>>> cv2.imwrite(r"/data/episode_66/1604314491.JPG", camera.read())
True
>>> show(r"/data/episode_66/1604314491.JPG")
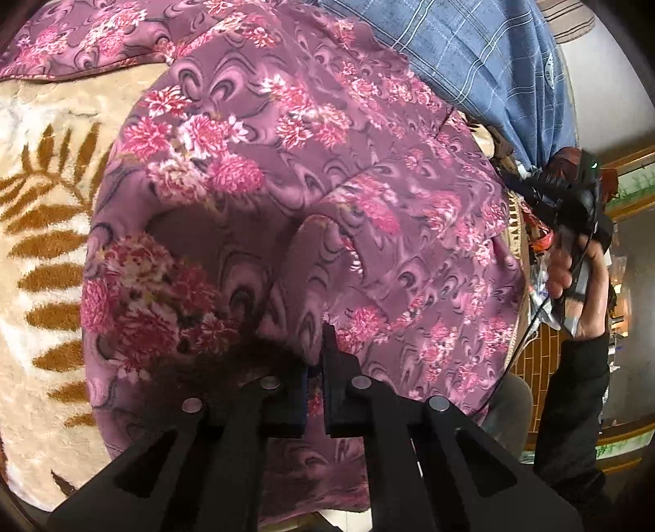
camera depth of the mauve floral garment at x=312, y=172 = 0.13m.
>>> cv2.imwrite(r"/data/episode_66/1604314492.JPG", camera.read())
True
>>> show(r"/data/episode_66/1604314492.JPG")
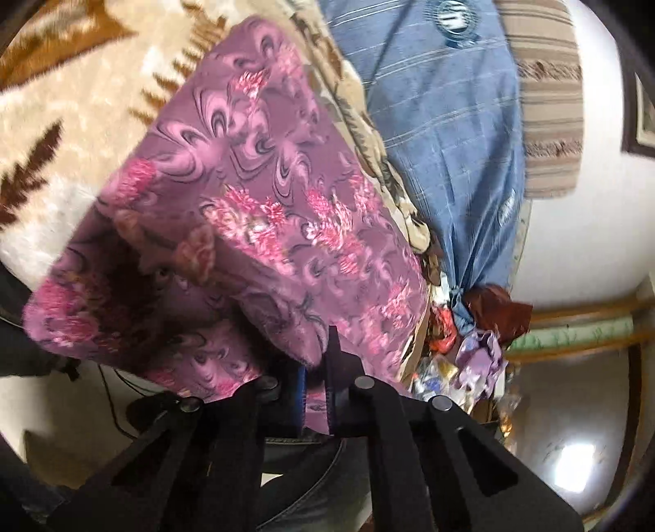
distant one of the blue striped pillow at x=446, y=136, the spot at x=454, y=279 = The spot at x=454, y=279.
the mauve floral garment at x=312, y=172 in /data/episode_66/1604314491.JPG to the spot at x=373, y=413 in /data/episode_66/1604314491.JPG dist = 0.12m.
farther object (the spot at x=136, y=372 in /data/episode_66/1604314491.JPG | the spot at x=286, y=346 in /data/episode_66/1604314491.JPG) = The spot at x=286, y=346 in /data/episode_66/1604314491.JPG.
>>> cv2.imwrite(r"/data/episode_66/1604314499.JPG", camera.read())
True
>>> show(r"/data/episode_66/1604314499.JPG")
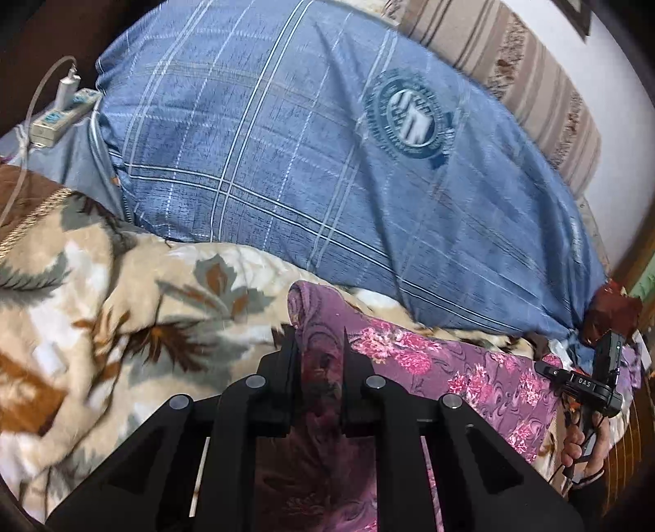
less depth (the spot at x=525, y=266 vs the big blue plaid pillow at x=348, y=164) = The big blue plaid pillow at x=348, y=164.
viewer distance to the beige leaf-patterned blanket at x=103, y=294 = 0.18m.
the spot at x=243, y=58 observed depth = 0.24m.
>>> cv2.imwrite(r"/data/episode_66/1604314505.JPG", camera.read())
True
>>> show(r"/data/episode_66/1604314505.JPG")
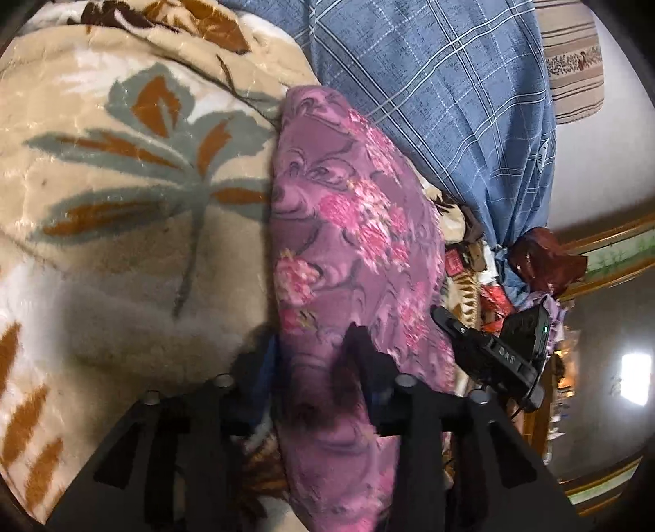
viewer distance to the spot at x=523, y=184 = 0.43m.
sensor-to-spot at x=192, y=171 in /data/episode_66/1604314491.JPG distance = 0.09m.
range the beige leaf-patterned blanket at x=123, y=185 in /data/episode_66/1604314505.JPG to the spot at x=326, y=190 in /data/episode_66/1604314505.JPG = 0.10m.
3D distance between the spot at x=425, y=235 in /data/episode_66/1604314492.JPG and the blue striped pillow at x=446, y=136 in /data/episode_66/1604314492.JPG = 0.27m.
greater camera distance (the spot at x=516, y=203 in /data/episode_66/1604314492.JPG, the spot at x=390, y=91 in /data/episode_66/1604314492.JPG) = The spot at x=516, y=203 in /data/episode_66/1604314492.JPG.
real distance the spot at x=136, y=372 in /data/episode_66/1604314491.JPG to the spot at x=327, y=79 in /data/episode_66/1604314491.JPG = 0.24m.
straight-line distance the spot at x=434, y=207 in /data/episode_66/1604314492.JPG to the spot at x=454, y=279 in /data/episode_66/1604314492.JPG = 0.40m.
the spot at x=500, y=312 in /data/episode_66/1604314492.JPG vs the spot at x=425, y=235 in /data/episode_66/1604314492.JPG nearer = The spot at x=425, y=235 in /data/episode_66/1604314492.JPG.
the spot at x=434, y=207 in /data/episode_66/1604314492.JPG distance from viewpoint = 0.60m.
